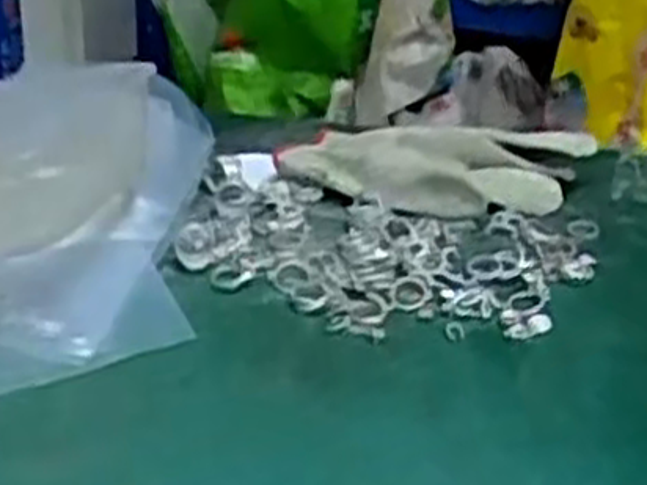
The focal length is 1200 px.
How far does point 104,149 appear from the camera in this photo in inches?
28.01

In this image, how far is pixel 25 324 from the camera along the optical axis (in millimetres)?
622

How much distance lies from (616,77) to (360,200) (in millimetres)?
953

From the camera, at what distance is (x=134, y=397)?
579 mm

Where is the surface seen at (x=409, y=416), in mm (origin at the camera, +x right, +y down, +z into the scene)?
(41, 84, 574)

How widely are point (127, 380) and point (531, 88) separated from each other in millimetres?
1433

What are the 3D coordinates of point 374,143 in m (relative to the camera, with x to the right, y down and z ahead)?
(0.034, -0.065, 0.792)

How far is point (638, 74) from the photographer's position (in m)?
1.622

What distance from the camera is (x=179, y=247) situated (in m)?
0.699

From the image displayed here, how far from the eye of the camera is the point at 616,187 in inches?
31.93

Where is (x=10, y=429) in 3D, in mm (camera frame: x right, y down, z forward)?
(-143, 85, 559)

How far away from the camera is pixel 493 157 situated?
78.7 cm

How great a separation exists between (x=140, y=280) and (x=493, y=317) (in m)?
0.194

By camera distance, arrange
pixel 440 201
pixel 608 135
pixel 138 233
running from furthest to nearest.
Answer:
pixel 608 135, pixel 440 201, pixel 138 233

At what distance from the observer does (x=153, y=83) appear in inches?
27.97

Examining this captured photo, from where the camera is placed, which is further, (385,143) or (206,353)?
(385,143)

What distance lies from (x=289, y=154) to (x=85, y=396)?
280 mm

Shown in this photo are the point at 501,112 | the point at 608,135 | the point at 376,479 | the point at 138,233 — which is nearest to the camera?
the point at 376,479

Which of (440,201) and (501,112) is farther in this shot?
(501,112)

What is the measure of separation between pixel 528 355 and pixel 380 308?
0.086 meters

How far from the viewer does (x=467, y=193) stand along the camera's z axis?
762 millimetres

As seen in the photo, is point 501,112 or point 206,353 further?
point 501,112

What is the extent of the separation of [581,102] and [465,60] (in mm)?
264
